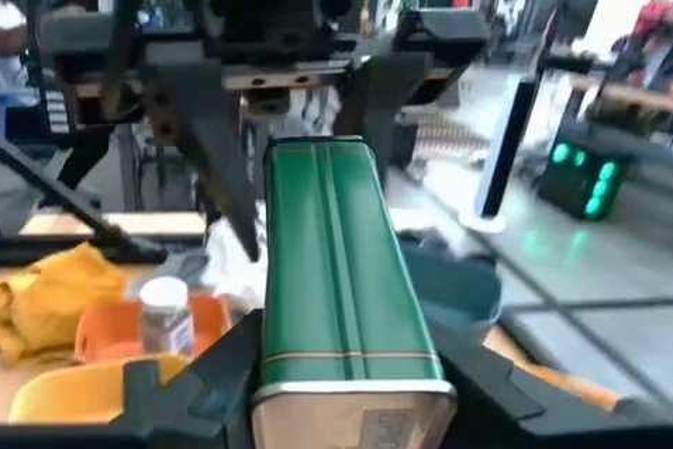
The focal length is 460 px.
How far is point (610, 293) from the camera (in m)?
2.977
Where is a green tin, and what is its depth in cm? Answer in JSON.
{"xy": [345, 303], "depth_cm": 8.2}
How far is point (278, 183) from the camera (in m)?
0.112
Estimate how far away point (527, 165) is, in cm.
504.5
